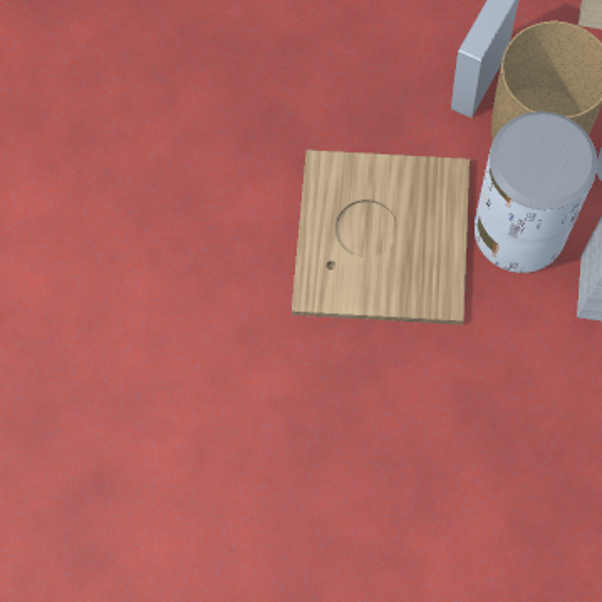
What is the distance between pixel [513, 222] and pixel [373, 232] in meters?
~0.13 metres
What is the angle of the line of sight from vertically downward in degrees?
~19 deg
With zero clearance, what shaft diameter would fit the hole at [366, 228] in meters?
~0.04 metres
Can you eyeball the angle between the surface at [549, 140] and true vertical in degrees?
~90 deg
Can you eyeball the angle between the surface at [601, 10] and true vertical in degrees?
~0 deg
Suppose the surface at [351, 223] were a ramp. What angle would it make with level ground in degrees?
~0 deg
